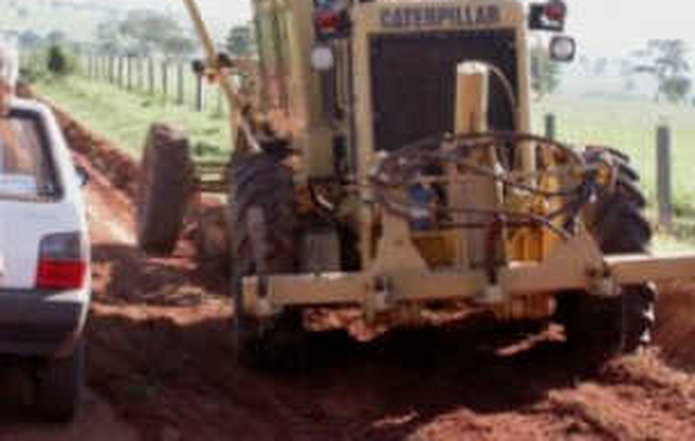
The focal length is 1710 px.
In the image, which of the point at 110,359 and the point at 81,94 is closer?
the point at 110,359

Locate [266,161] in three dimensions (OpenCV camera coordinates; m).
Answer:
(-0.51, -0.37, 10.69)

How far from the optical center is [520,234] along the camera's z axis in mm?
10060

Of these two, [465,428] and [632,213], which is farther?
[632,213]

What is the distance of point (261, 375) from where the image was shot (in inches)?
403

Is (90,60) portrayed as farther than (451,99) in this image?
Yes

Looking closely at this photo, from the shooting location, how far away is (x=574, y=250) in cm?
931

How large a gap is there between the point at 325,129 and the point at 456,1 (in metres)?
1.48

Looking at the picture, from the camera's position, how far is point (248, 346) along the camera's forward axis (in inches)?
400

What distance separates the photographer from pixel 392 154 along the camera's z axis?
9419mm

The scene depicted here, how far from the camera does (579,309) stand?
404 inches

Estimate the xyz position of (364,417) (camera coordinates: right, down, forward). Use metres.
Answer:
(0.09, 1.06, 9.19)

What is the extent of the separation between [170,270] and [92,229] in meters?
2.69

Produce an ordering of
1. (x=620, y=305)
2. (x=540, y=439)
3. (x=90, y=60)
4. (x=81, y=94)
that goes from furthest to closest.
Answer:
(x=90, y=60)
(x=81, y=94)
(x=620, y=305)
(x=540, y=439)

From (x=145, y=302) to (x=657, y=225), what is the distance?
6.42 m

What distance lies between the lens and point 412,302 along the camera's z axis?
9314 millimetres

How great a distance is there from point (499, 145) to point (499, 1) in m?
0.89

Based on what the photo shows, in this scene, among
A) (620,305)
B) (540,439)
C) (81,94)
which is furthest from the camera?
(81,94)

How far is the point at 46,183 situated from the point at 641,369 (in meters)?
3.72

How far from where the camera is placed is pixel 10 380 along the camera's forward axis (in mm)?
9502

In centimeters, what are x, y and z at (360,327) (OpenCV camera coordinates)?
(8, 72, 1153)

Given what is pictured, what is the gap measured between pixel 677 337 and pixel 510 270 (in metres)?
2.36

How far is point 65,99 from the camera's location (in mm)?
40998
